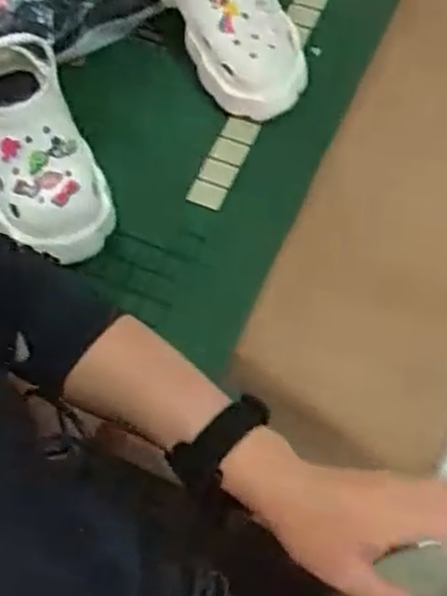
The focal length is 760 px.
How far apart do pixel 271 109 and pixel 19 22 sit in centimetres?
28.9

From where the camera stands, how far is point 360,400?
0.74m

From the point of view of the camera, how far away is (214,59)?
837 millimetres

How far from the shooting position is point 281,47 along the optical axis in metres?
0.82

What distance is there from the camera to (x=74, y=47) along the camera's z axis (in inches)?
35.38

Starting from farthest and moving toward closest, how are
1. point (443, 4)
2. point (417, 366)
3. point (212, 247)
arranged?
point (443, 4)
point (212, 247)
point (417, 366)

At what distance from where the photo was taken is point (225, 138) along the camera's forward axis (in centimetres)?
86.2

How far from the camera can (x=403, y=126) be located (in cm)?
93.7

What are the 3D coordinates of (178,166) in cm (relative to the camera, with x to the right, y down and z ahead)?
(-4.9, -14.4, 85.1)

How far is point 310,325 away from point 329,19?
395 mm

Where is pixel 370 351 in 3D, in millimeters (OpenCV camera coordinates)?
(146, 54, 745)

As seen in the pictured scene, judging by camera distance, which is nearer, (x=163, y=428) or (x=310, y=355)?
(x=163, y=428)

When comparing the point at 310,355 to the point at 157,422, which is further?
the point at 310,355

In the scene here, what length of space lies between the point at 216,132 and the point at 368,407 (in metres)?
0.35

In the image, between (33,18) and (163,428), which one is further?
(33,18)

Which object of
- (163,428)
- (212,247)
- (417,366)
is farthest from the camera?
(212,247)

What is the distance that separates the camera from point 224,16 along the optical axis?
2.673 ft

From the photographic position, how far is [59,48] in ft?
2.94

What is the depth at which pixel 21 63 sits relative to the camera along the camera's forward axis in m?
0.85

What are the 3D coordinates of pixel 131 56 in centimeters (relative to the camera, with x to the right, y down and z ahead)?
(-10.5, -27.8, 91.0)

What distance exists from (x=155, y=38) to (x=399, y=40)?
0.31 metres

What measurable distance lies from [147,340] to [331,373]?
1.058 ft

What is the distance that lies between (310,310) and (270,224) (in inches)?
4.28
